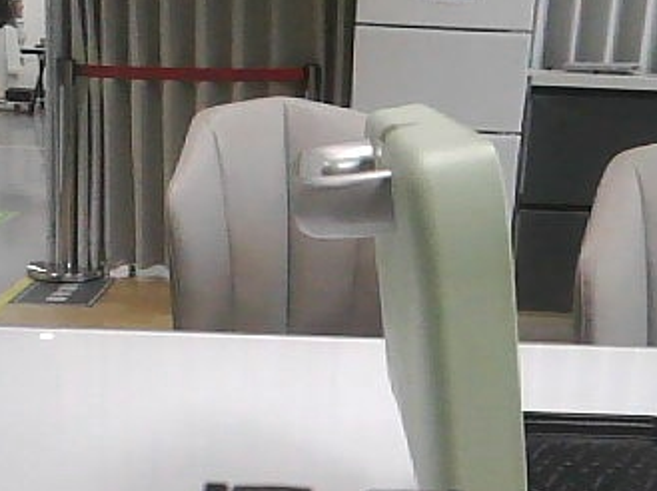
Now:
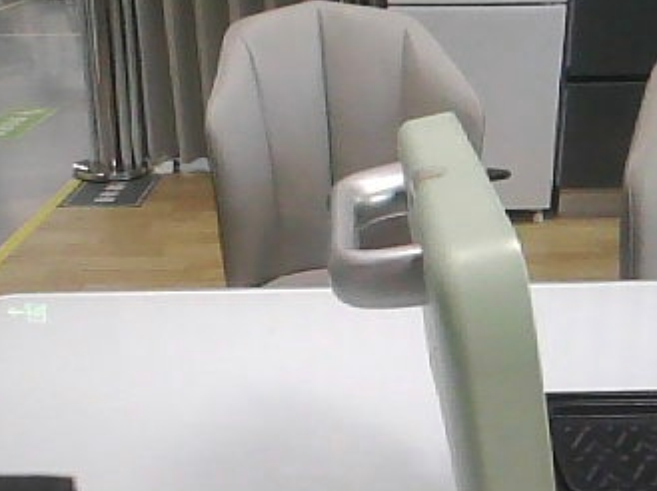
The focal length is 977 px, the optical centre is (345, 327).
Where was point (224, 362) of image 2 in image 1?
[171, 393]
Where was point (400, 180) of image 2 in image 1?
[368, 150]
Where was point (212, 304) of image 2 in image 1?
[159, 342]
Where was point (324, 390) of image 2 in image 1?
[274, 421]
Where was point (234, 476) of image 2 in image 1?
out of view
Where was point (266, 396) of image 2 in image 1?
[213, 424]
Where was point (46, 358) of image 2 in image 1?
out of view
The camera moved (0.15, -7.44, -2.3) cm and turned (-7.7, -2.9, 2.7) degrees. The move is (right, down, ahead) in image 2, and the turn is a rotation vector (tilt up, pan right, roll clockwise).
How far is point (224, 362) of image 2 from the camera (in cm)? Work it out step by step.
In image 1: (171, 393)
Lens distortion: small
Corrected for the turn = (171, 393) rotated by (7.7, 2.9, -2.7) degrees = (222, 268)
Parallax in y = 268 − 362 = -94 px
Pixels from centre = 268 − 327 = -59 px
Depth = (focal length × move down − pixels from centre × move ahead) / parallax = (977 × (-7.44) − (-59) × (-2.3)) / (-94) = (-7268.88 − 135.7) / (-94) = -7404.58 / (-94) = 78.8 cm
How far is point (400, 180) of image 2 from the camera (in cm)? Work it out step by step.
In image 1: (368, 150)
Lens distortion: small
Corrected for the turn = (368, 150) rotated by (7.7, 2.9, -2.7) degrees = (407, 7)
Parallax in y = 7 − 180 = -173 px
Pixels from centre = 7 − 327 = -320 px
Depth = (focal length × move down − pixels from centre × move ahead) / parallax = (977 × (-7.44) − (-320) × (-2.3)) / (-173) = (-7268.88 − 736) / (-173) = -8004.88 / (-173) = 46.3 cm
